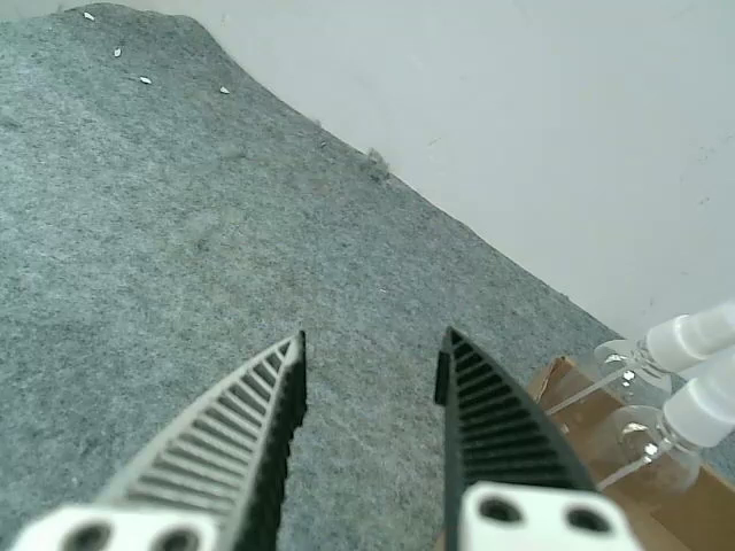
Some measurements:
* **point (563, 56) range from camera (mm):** 397
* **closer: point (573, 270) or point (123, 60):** point (123, 60)
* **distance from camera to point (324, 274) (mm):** 321
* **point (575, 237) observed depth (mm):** 459
